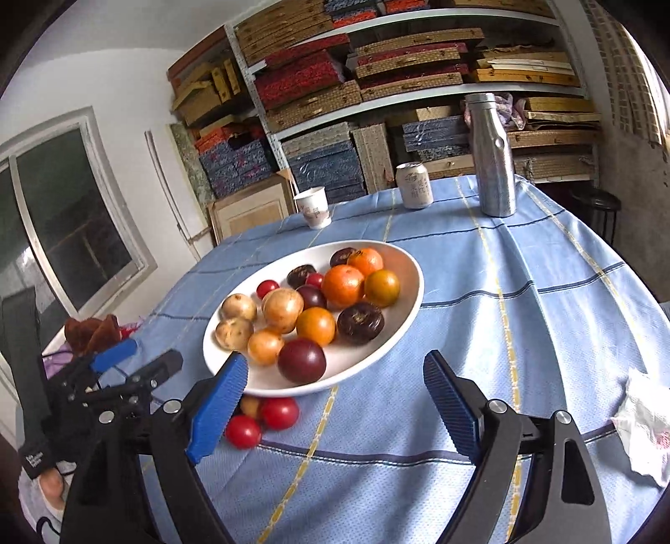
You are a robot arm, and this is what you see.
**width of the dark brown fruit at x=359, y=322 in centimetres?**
In reality, the dark brown fruit at x=359, y=322 is 4.3 cm wide.

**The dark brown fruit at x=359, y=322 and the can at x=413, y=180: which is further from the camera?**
Out of the dark brown fruit at x=359, y=322 and the can at x=413, y=180, the one further from the camera is the can.

